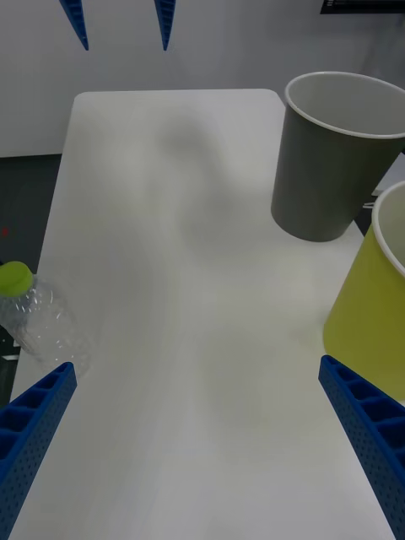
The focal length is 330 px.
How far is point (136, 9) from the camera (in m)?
1.468
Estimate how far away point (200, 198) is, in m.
0.692
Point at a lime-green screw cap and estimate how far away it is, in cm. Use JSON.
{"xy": [14, 278], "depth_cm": 29.6}
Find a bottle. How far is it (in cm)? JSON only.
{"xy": [37, 315], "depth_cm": 32.4}
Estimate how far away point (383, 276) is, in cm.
31.5
